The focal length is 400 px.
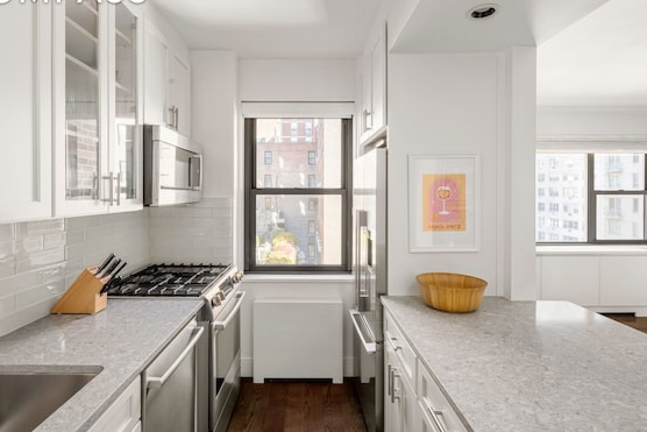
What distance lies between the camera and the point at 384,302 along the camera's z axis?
2.11m

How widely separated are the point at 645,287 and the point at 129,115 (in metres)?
5.75

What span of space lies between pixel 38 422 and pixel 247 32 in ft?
7.71

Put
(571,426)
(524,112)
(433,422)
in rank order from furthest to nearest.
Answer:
(524,112) → (433,422) → (571,426)

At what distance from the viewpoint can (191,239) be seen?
9.65ft

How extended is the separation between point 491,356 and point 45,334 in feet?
5.36

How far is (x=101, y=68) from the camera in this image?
1.60 metres

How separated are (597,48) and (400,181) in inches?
83.0

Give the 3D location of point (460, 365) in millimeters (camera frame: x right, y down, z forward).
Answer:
(448, 489, 1345)

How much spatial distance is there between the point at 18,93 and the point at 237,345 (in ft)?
7.21

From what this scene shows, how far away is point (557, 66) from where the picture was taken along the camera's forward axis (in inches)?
135

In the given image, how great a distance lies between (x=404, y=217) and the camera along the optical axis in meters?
2.20

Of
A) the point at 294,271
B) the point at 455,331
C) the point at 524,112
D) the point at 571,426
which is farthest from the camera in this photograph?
the point at 294,271

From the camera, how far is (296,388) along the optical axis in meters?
3.01

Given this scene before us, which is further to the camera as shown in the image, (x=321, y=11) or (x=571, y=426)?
(x=321, y=11)

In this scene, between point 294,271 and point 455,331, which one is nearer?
point 455,331

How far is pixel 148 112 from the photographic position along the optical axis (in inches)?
82.8

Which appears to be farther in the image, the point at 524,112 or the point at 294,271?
the point at 294,271

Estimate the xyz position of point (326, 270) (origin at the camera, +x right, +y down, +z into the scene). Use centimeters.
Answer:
(2, 46, 340)

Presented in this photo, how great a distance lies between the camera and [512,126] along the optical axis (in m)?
2.14

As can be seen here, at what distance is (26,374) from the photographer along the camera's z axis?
1200 millimetres

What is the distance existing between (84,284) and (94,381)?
0.75 meters

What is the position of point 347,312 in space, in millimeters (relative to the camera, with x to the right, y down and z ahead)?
(183, 753, 3153)
